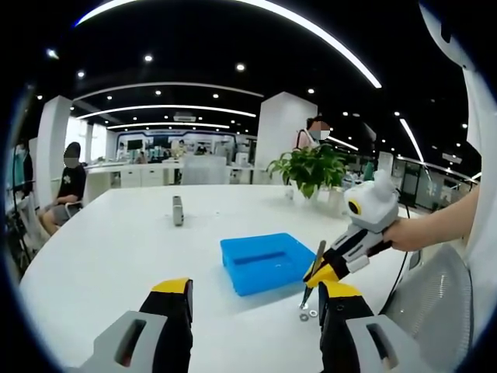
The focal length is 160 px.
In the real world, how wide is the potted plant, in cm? 22.7
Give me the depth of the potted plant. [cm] 69.6
